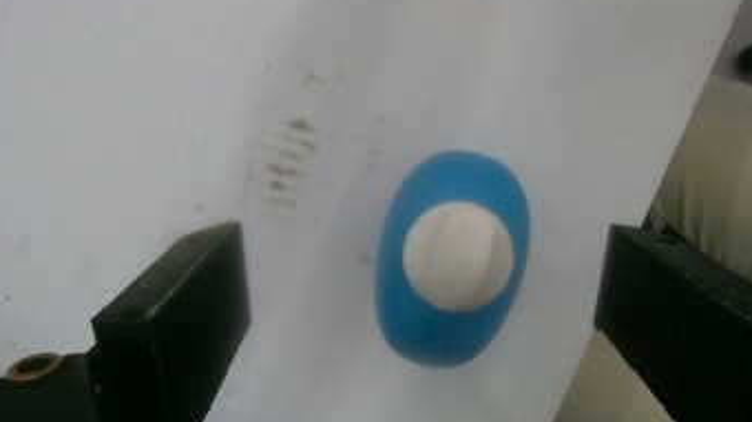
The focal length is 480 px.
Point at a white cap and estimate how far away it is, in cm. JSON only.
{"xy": [456, 257], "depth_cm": 13.6}
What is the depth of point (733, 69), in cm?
86.7
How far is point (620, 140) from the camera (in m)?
0.313
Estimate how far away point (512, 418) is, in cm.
33.4
